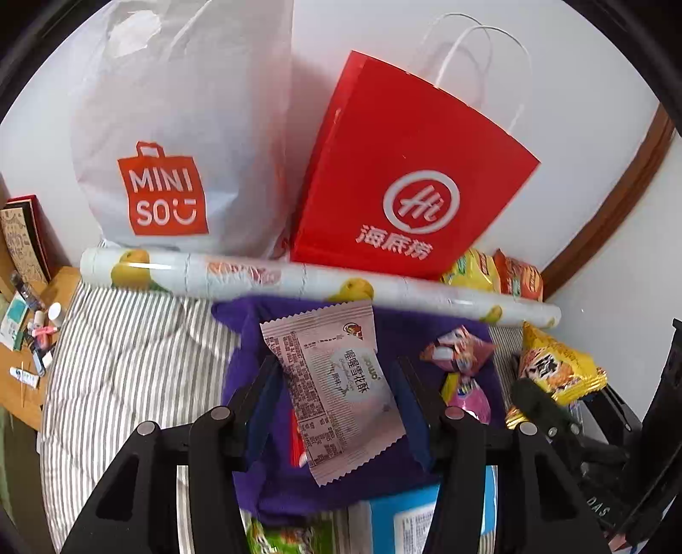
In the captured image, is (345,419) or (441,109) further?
(441,109)

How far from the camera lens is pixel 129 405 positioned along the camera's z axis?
0.600ft

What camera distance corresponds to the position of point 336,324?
0.402ft

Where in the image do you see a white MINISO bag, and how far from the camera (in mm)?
[170,149], 148 mm

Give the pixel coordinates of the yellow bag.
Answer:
(558, 366)

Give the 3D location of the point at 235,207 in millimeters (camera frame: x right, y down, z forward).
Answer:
(-91, -79, 214)

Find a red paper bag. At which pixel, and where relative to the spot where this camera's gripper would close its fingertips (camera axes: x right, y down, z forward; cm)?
[404, 170], offset (6.4, -15.2, 8.8)

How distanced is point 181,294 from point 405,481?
297mm

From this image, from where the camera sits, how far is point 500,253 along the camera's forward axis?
49.2cm

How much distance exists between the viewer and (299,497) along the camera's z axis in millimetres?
167

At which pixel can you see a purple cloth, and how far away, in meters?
(264, 477), 0.169 meters

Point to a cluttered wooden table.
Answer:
[30,341]

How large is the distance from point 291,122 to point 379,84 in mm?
154

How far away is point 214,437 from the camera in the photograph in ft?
0.20

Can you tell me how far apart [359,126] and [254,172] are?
9.6 cm

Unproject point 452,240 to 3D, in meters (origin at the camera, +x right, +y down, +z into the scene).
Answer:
(0.145, -0.070, 0.300)

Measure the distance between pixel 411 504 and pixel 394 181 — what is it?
0.30 metres

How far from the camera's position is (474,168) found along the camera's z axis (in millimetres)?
212

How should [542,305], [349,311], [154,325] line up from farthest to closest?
[542,305] → [154,325] → [349,311]

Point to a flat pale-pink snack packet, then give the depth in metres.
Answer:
(341, 396), 0.102 metres

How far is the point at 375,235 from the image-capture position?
294 millimetres

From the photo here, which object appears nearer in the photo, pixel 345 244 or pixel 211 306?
pixel 211 306

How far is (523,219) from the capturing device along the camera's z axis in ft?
1.40
